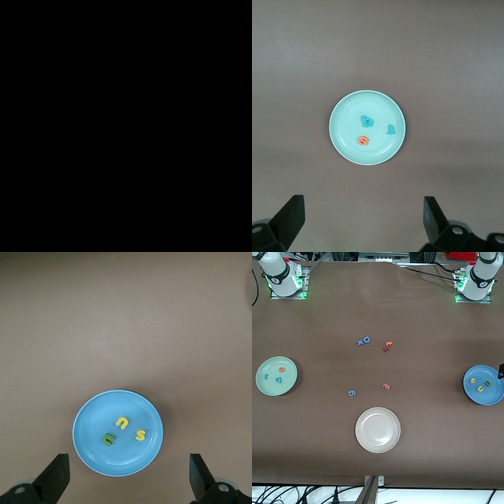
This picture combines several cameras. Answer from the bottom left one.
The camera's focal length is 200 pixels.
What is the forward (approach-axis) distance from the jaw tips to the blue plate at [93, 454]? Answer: ~11.3 inches
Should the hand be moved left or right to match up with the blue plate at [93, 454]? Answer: left
